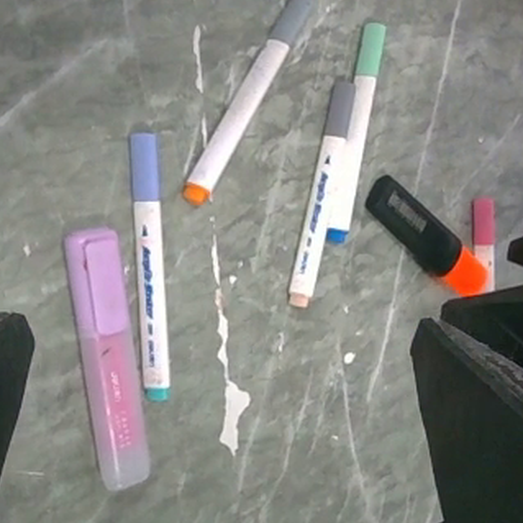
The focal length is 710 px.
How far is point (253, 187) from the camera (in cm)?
36.1
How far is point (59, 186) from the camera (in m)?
0.303
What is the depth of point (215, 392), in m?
0.358
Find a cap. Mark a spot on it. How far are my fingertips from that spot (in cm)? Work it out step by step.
Where the fingertips would meet: at (218, 332), depth ≈ 14.9 cm
Cap: at (140, 141), depth ≈ 31.5 cm
Ahead = object depth − fingertip depth = 31.5 − 14.9 = 16.6 cm
Right of the fingertips ≈ -4.2 cm
Down from the fingertips ≈ -6.5 cm
Total distance = √(ahead² + right² + down²) = √(16.6² + (-4.2)² + (-6.5)²) = 18.3 cm
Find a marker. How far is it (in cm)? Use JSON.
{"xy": [246, 100], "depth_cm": 34.4}
